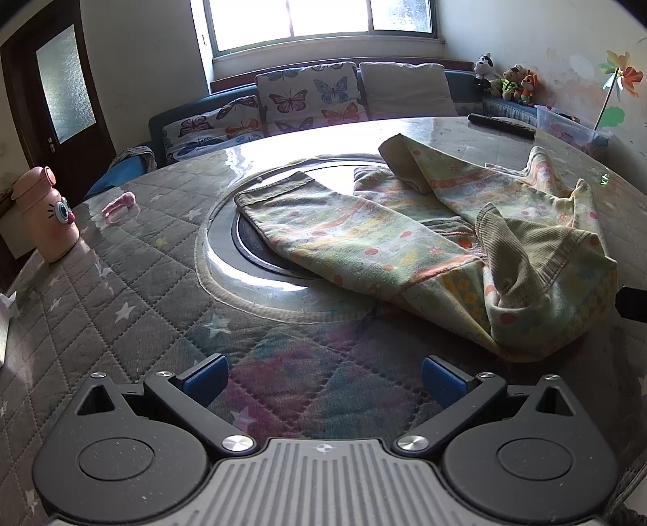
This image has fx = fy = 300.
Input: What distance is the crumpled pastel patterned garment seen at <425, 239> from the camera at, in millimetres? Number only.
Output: 216
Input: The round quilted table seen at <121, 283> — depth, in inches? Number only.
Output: 10.3
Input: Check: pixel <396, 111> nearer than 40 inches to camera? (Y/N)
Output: N
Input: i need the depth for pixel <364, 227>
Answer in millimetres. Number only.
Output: 260
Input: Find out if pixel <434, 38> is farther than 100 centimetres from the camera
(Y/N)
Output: Y
